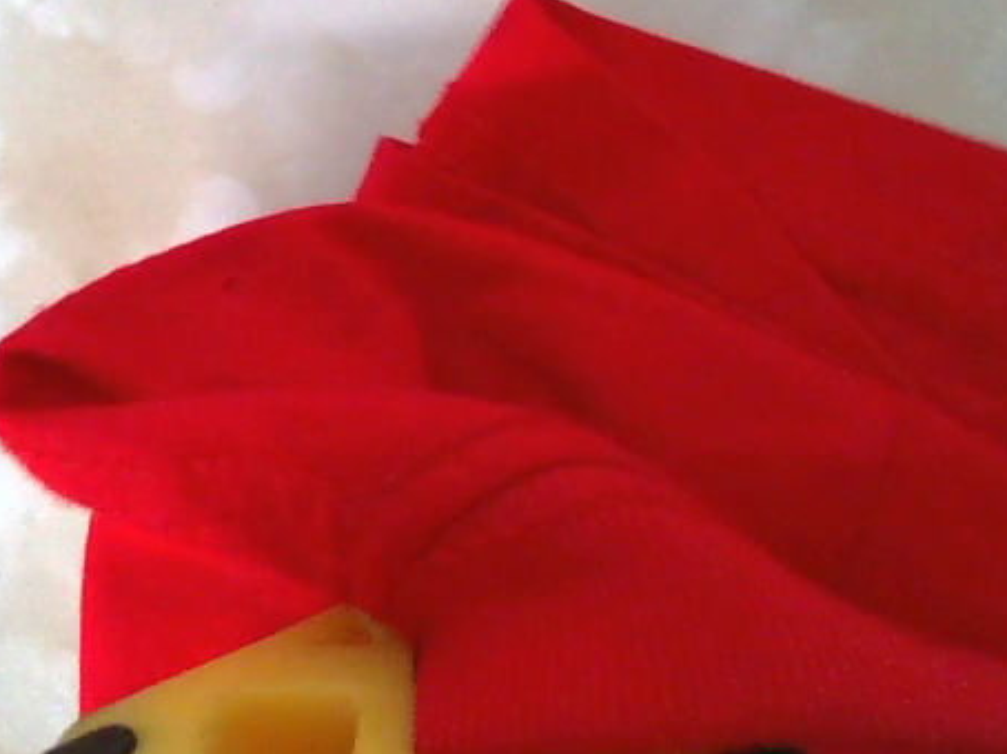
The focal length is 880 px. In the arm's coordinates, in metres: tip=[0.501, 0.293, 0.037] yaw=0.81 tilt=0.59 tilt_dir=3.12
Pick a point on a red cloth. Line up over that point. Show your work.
Red cloth: pixel (595, 429)
Going straight down, the gripper lands at: (491, 571)
Gap right in the image ≈ 0.015 m
Gap up in the image ≈ 0.022 m
Image right, in the arm's axes = (cos(yaw), sin(yaw)) = (cos(0.81), sin(0.81)) = (0.689, 0.724)
Image up, in the arm's axes = (-sin(yaw), cos(yaw)) = (-0.724, 0.689)
Move = gap right × image right + gap up × image up = 0.015 × (0.689, 0.724) + 0.022 × (-0.724, 0.689) = (-0.006, 0.026) m
Target = tip + move = (0.501, 0.293) + (-0.006, 0.026) = (0.495, 0.319) m
Distance to move = √((-0.006)² + 0.026²) = 0.027 m
Lined up already (within 0.02 m)? 0.027 ≥ 0.02, so no
